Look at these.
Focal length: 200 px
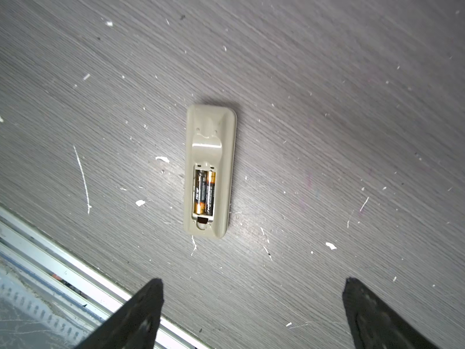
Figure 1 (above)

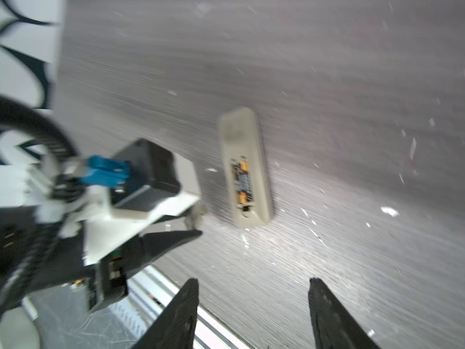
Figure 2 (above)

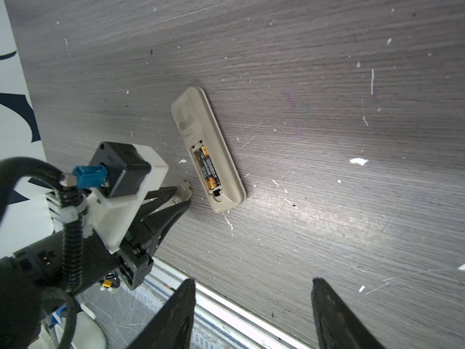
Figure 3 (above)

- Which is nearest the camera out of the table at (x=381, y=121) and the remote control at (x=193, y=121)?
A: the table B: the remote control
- A
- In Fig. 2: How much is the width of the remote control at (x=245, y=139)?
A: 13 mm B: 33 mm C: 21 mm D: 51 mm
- D
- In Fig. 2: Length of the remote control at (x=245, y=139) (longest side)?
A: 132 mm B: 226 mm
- A
